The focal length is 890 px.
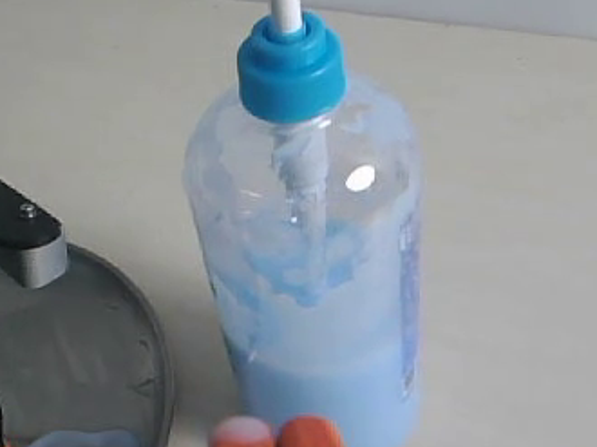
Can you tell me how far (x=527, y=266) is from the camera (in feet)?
1.52

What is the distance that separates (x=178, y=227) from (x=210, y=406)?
12.4 centimetres

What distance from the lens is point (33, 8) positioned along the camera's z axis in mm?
688

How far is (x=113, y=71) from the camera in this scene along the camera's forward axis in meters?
0.62

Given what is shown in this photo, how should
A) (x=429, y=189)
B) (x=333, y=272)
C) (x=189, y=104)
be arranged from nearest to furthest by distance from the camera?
1. (x=333, y=272)
2. (x=429, y=189)
3. (x=189, y=104)

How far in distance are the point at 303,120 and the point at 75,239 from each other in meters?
0.27

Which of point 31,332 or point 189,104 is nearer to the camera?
point 31,332

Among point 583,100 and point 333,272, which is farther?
point 583,100

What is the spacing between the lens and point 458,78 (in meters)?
0.57

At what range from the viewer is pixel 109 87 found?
0.61 m

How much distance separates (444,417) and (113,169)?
0.26m

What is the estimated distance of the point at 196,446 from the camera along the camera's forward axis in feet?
1.36

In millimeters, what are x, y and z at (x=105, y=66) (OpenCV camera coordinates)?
(-136, -111, 628)

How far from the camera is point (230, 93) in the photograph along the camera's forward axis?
298 millimetres

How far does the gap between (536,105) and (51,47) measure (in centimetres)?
34.4

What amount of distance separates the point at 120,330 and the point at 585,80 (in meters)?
0.32

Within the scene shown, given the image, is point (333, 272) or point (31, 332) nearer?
point (333, 272)

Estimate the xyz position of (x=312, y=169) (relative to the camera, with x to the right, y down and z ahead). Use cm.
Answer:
(0.4, -1.7, 28.2)

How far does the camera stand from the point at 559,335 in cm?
43.3

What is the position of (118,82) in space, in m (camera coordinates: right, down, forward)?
(-0.124, -0.097, 0.614)

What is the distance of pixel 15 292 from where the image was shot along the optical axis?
0.49 metres

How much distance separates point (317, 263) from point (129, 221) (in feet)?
0.82

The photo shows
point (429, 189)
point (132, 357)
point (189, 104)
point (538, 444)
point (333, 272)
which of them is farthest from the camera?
point (189, 104)
